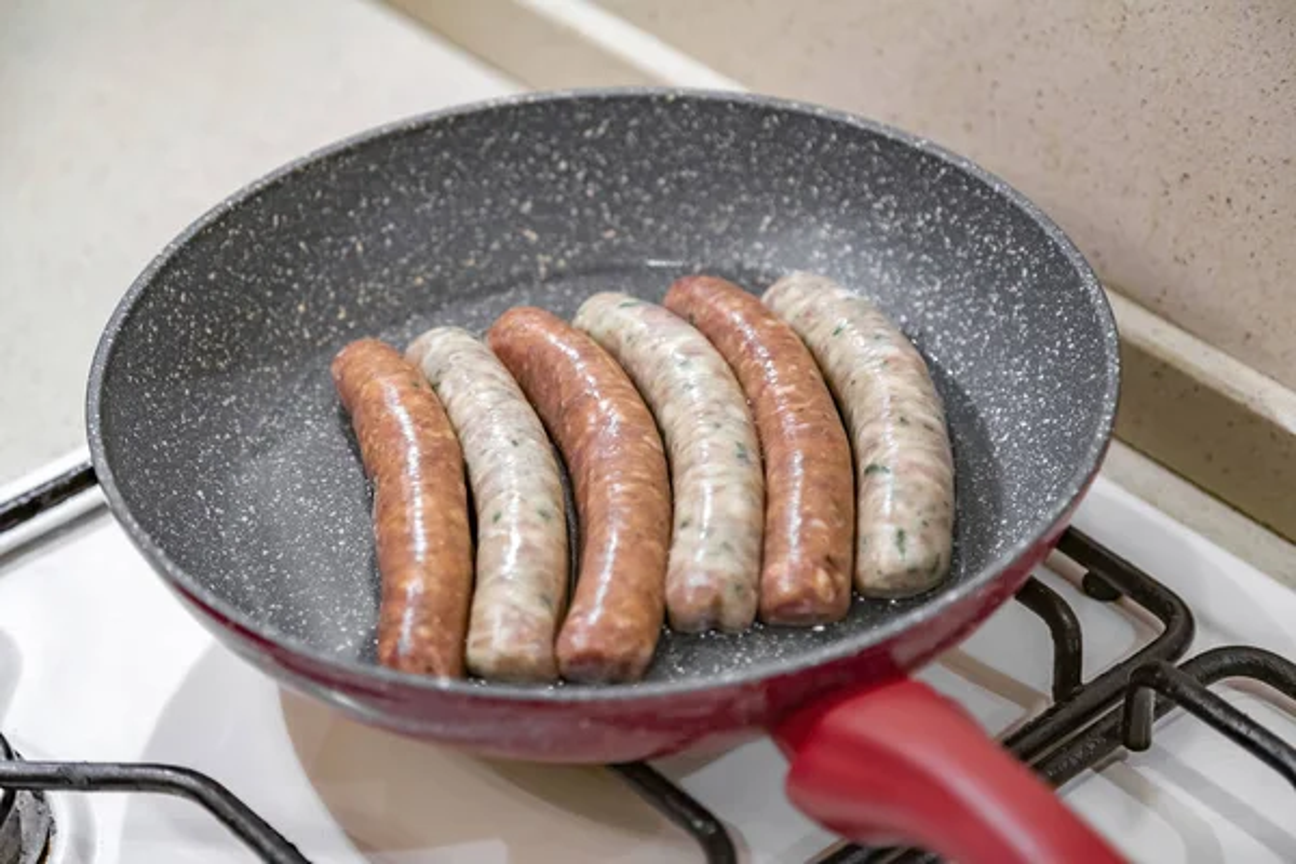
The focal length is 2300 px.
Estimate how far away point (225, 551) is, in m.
0.677
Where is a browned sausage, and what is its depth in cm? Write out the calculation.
Position in the image: (601, 489)
Endpoints: (554, 316), (636, 679)
Span in pixels = sqrt((636 - 554)^2 + (679 - 316)^2) = 372 px
Real span: about 10.5 cm
Depth = focal length * real span / span in pixels = 2300 * 10.5 / 372 = 64.9 cm
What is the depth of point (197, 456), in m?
0.705
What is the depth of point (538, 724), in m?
0.564
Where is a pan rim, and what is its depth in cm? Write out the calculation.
Position in the image: (675, 683)
Endpoints: (96, 450), (1115, 398)
Span in pixels = sqrt((1115 - 96)^2 + (450 - 398)^2) = 1020 px
Real span: about 26.3 cm
Depth = focal length * real span / span in pixels = 2300 * 26.3 / 1020 = 59.3 cm
